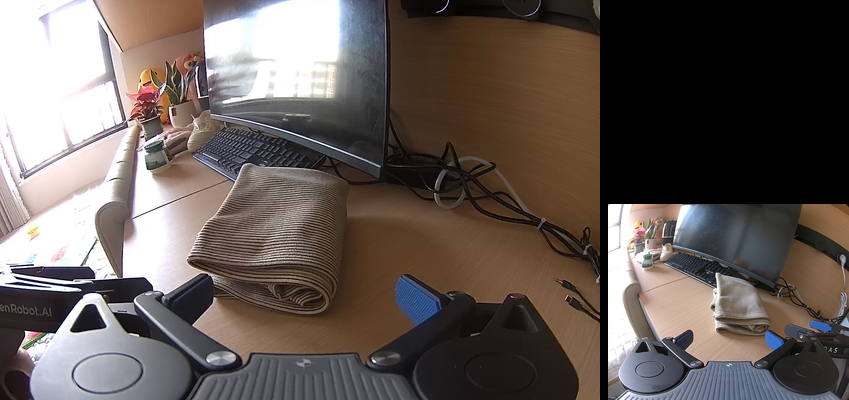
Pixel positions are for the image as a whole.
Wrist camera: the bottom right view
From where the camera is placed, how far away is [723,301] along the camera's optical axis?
0.952 feet

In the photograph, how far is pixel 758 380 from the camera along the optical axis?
0.047 meters

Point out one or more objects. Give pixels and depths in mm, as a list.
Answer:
- curved monitor [737,237]: 411 mm
- beige striped garment [739,305]: 298 mm
- wooden desk [676,300]: 365 mm
- white shoe [667,251]: 629 mm
- green-lidded jar [647,262]: 492 mm

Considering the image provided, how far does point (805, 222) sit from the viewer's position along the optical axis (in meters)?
0.322

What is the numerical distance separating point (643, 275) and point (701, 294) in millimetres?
371

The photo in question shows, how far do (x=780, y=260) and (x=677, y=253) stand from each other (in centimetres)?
63.3

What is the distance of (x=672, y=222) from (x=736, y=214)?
710 millimetres

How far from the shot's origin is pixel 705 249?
1.783 ft

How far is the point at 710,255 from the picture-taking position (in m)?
0.538

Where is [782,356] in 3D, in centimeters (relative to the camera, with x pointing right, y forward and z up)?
(3.9, 7.0, -3.9)

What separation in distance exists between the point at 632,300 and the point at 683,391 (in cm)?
47.5

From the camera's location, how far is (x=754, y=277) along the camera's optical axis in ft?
1.383

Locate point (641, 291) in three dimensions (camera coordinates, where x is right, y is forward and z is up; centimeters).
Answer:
(-36.1, 36.2, 4.6)

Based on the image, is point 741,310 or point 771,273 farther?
point 771,273

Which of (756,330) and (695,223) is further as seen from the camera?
(695,223)

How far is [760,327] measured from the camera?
0.960 ft

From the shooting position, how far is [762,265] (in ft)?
1.273

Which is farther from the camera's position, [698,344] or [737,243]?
[737,243]
